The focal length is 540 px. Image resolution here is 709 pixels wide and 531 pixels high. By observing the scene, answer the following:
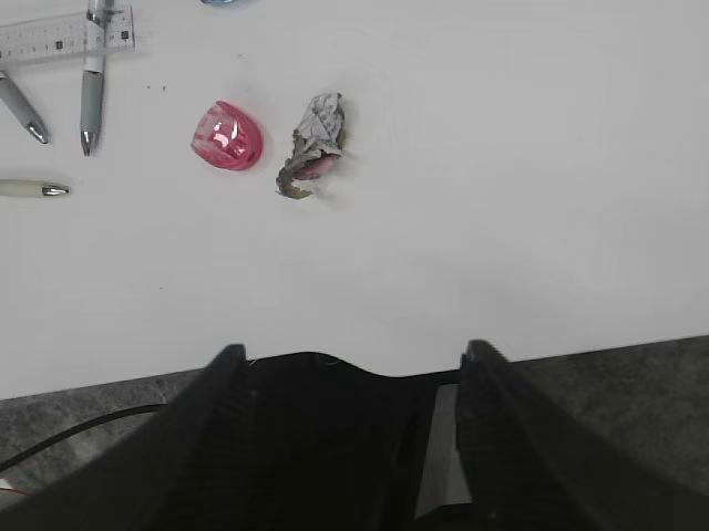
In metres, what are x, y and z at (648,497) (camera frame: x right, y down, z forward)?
(0.034, 0.030, 0.065)

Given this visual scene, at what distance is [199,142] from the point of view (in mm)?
339

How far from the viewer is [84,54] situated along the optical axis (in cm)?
36.0

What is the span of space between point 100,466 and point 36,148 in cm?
37.8

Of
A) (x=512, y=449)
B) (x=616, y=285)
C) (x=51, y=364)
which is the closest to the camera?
(x=512, y=449)

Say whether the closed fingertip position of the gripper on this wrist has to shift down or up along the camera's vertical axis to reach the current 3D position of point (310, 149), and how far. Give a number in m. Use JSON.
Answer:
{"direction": "up", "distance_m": 0.081}

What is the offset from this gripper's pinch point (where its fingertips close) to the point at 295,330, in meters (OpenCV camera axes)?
(-0.038, 0.030, 0.228)

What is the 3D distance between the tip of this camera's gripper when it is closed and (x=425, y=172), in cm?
22.0

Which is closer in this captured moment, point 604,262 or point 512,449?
point 512,449

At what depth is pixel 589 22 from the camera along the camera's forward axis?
0.30m

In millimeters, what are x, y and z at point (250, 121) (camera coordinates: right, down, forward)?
(-67, -78, 343)

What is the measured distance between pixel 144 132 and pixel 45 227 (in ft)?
0.34

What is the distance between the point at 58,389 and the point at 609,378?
0.92 m

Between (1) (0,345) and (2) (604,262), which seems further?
(1) (0,345)

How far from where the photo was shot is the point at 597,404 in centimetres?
101.6

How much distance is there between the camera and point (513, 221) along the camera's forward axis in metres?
0.32

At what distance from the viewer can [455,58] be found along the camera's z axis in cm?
31.7

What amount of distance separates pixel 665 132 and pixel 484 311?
0.452ft

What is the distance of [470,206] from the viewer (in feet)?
1.05

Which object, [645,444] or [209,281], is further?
[645,444]

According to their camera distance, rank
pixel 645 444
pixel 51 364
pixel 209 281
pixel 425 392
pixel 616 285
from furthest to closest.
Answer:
pixel 645 444 → pixel 425 392 → pixel 51 364 → pixel 209 281 → pixel 616 285

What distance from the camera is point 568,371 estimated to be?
1.02 meters

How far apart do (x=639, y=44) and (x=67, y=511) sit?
32.8cm

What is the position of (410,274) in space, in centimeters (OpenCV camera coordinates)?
(3.3, 1.9, 33.1)

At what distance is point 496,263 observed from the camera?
319 millimetres

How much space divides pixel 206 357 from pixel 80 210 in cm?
13.6

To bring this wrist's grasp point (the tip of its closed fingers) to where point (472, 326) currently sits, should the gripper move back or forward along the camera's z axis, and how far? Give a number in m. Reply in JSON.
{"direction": "forward", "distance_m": 0.203}
